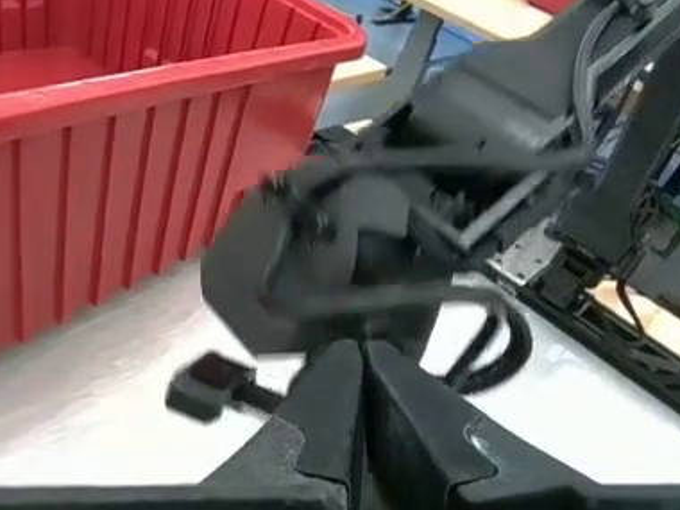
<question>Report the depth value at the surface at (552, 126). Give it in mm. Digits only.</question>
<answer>267</answer>
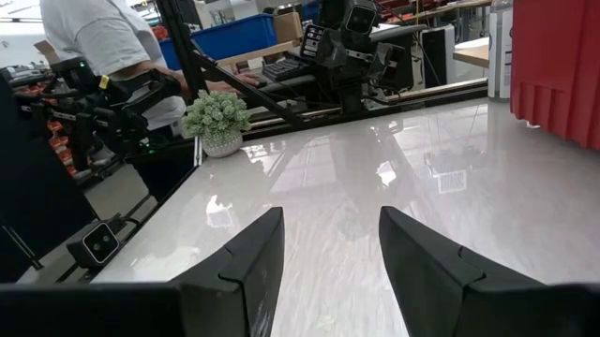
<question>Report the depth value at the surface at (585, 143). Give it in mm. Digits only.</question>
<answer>356</answer>
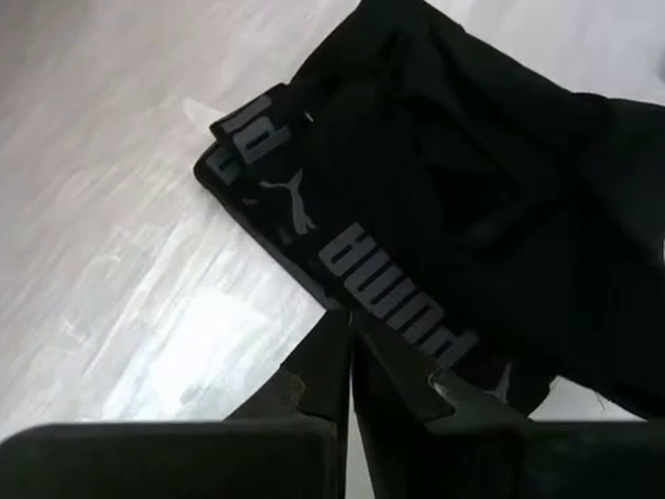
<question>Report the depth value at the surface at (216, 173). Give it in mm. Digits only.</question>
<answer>205</answer>
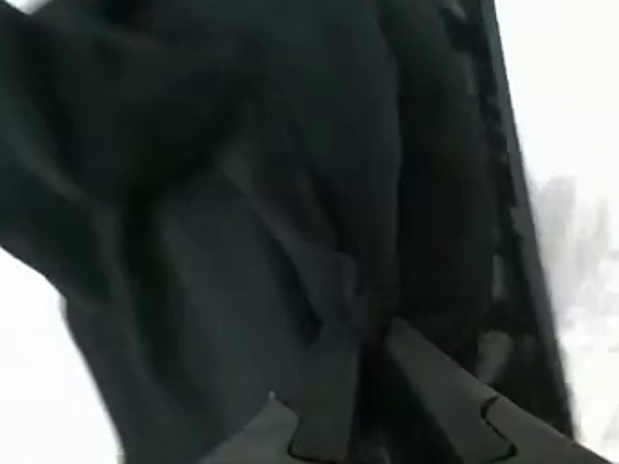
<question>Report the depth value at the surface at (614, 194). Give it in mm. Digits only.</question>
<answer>168</answer>
